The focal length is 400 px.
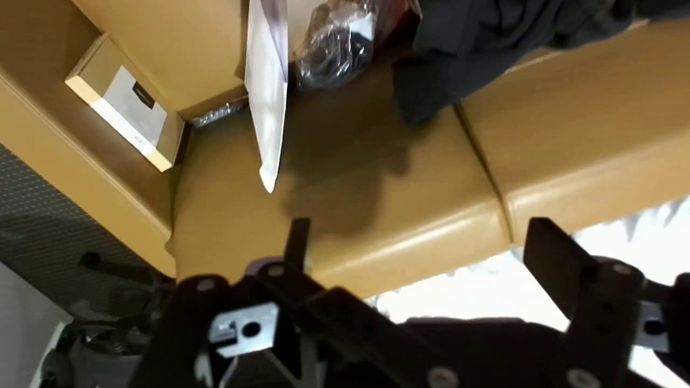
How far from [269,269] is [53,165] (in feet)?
2.311

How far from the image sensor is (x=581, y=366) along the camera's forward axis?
2.81 inches

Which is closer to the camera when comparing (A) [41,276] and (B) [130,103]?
(B) [130,103]

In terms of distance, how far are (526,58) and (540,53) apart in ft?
0.075

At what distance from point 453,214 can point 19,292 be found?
207.2cm

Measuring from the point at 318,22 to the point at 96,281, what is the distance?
66.72 inches

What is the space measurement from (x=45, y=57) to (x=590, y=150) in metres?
0.846

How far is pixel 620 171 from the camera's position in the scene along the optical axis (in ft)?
1.829

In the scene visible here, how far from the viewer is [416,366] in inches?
2.81

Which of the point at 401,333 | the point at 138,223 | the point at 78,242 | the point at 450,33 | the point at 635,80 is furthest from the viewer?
the point at 78,242

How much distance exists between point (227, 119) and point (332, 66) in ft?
0.926

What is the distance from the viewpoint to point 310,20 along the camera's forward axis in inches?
29.78

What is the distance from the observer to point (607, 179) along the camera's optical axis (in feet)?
1.852

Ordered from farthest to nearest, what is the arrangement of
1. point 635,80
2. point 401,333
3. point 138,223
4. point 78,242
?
1. point 78,242
2. point 138,223
3. point 635,80
4. point 401,333

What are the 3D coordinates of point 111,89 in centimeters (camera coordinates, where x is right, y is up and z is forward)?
(-42.6, 19.2, 71.6)

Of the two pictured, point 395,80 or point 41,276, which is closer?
point 395,80

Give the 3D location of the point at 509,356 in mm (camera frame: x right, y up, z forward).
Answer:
(35, -34, 85)

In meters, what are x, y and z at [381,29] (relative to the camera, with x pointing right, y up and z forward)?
(0.063, 0.301, 0.716)

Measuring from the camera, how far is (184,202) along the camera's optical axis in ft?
2.558

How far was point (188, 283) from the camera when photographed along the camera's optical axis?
10.6 centimetres

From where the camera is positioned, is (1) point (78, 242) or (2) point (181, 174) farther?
(1) point (78, 242)

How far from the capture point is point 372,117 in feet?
2.359

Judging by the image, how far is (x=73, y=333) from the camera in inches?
73.69
